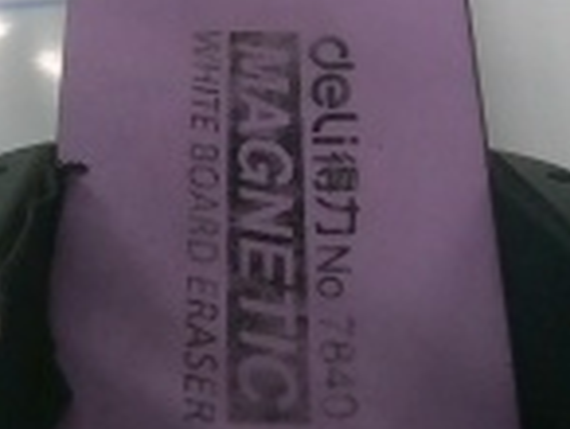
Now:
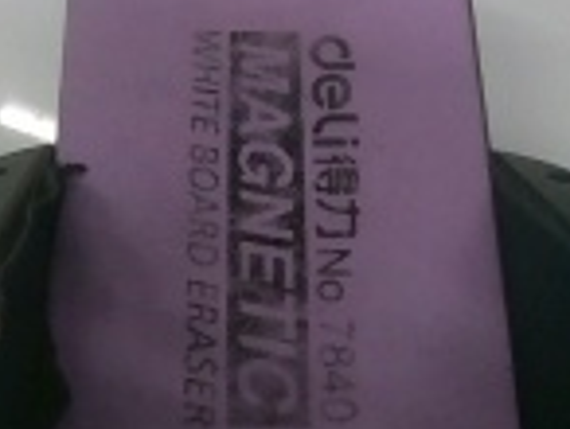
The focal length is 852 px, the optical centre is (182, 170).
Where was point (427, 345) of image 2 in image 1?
moved
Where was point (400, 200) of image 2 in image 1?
moved
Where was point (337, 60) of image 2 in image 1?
moved
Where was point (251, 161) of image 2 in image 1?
moved
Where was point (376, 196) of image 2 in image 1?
moved
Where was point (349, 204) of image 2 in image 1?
moved
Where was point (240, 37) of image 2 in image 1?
moved
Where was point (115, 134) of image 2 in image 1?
moved
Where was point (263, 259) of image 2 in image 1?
moved
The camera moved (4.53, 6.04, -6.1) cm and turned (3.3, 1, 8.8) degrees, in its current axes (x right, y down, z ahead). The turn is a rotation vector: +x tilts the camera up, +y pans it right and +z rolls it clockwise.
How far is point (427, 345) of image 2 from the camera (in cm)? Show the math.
Same point in image 1: it moved, so can't triangulate
Depth by eye ~ 8.0 cm
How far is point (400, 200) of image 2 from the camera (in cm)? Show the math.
Same point in image 1: it moved, so can't triangulate
Depth by eye ~ 8.4 cm
